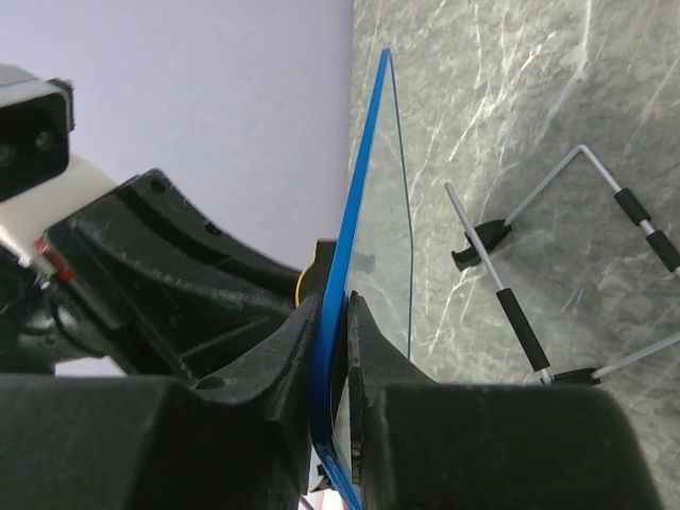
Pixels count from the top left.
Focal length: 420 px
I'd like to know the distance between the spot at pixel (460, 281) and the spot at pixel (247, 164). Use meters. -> 0.435 m
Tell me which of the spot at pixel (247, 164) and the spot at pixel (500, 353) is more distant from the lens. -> the spot at pixel (247, 164)
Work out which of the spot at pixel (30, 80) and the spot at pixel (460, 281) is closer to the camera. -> the spot at pixel (30, 80)
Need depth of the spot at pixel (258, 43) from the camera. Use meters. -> 0.686 m
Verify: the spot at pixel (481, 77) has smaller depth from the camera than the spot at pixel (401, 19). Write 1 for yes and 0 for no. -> 1
